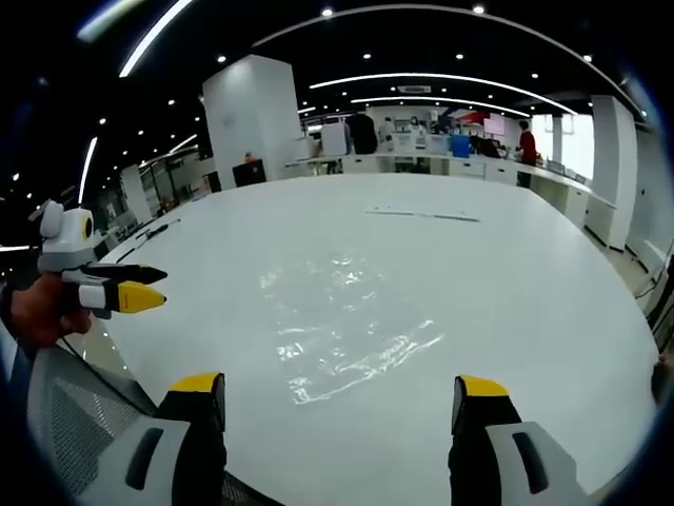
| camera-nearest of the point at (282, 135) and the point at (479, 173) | The point at (479, 173). |
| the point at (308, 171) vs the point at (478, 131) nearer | The point at (308, 171). |
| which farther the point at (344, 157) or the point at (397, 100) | The point at (397, 100). |
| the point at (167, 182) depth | 3.98 metres. |
